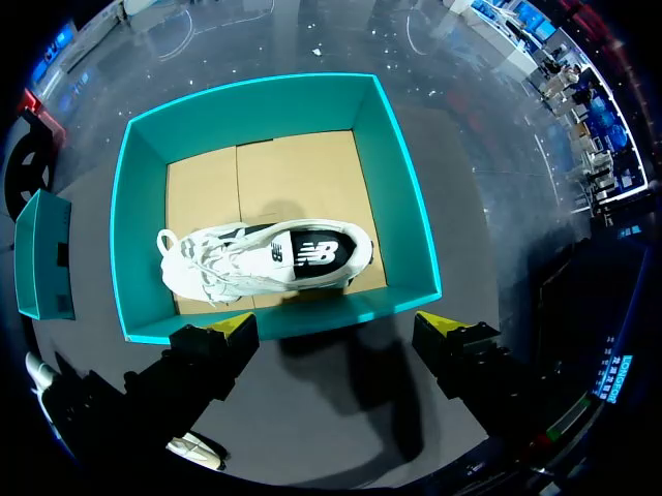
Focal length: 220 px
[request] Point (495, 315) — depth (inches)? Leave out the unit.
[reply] 15.1
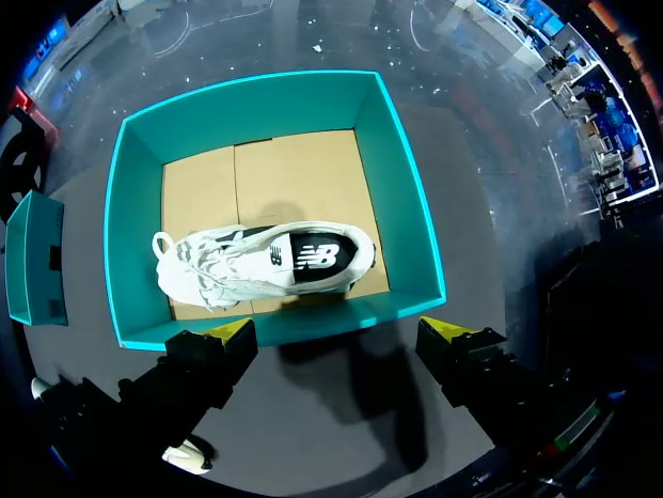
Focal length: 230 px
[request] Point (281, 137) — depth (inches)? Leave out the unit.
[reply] 13.5
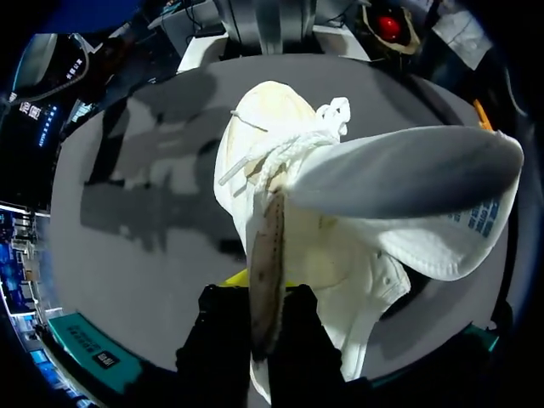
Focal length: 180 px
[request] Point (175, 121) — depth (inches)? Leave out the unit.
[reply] 9.8
